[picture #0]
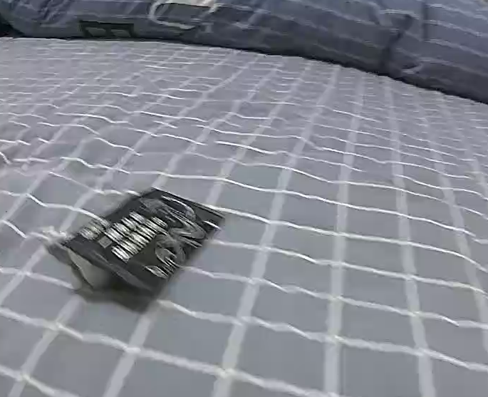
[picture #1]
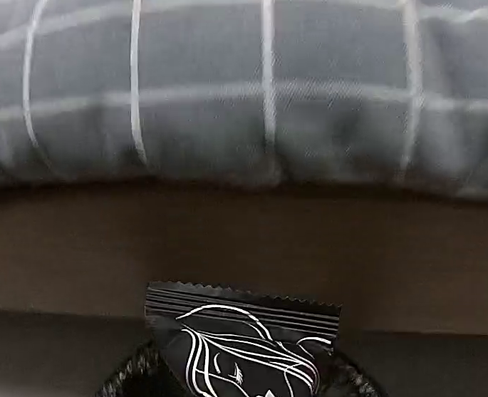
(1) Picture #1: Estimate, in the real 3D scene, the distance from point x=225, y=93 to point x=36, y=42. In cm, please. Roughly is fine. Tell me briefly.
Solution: Somewhere around 9 cm.
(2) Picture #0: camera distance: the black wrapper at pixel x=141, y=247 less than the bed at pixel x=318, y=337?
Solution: no
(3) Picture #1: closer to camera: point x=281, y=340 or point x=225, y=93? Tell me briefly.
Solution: The nearer one is point x=281, y=340.
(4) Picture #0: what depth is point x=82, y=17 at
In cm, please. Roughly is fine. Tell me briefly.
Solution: 94 cm, roughly.
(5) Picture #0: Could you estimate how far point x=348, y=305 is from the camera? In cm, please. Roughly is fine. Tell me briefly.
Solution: It's roughly 24 cm from the lens.
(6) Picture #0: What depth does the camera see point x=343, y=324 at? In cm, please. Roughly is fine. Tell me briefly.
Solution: The depth is 23 cm.
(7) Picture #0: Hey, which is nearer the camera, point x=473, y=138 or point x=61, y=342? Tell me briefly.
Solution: Point x=61, y=342 is in front.
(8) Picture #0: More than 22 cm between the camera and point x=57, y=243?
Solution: yes
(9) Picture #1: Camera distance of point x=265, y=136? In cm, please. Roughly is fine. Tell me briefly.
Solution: Looks like 15 cm.
